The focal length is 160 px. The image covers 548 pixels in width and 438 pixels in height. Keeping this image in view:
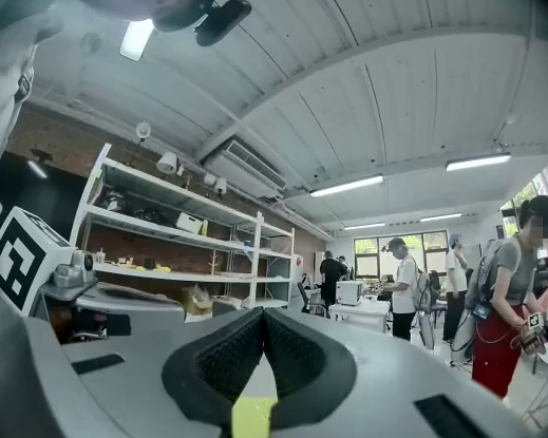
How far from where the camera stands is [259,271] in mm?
3299

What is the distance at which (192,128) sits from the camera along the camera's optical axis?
206.0 centimetres

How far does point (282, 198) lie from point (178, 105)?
8.734ft

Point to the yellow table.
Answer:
[249, 420]

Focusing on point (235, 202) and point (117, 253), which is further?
point (235, 202)

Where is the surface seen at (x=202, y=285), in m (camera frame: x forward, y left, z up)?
(2.297, 1.153, -1.073)

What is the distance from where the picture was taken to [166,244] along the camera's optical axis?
6.389ft

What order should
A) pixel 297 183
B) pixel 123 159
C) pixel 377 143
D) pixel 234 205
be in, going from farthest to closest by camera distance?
pixel 297 183, pixel 234 205, pixel 377 143, pixel 123 159

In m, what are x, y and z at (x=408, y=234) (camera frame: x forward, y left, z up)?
(4.927, -4.918, -0.518)

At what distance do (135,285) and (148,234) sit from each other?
0.680 meters

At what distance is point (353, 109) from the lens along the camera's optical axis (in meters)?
1.690

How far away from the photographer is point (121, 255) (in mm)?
1454

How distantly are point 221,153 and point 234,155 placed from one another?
0.205 meters

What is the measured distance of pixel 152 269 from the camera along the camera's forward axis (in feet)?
4.236

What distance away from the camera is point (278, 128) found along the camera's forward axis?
210.5 cm

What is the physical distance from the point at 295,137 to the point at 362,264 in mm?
5652

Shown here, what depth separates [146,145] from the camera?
1844 millimetres

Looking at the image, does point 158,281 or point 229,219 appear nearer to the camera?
point 158,281
